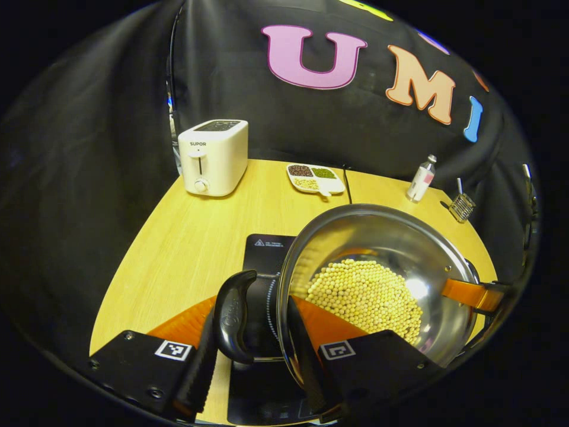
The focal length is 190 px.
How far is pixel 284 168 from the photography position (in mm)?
563

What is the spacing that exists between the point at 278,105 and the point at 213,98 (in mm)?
215

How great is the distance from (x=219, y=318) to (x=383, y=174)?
2.442 ft

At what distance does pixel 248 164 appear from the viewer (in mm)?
562

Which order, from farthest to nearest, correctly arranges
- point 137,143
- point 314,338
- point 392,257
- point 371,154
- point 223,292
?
point 371,154
point 137,143
point 392,257
point 223,292
point 314,338

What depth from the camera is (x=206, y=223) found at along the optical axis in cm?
34.1

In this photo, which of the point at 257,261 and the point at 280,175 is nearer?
the point at 257,261

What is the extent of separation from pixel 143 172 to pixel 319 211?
0.461 metres

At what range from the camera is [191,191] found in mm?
397

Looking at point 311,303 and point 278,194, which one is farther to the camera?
point 278,194

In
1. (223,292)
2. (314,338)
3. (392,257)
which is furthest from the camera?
(392,257)

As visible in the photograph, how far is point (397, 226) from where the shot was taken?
0.693 feet

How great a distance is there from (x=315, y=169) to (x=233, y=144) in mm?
281

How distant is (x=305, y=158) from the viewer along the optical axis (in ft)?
2.125

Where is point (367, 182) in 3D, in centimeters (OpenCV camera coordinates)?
(27.4, -11.4, 56.9)

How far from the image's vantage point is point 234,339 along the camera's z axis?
78 millimetres

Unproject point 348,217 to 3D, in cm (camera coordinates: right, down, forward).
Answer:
(6.8, 0.5, 19.3)

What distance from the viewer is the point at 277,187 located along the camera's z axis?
46.8 centimetres

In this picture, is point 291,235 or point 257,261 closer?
point 257,261

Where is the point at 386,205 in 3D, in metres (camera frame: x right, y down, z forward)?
(0.286, -0.026, 0.473)

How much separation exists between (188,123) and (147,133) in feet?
0.612

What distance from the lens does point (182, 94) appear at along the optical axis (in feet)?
1.414

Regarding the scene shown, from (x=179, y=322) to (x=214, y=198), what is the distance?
0.360 metres
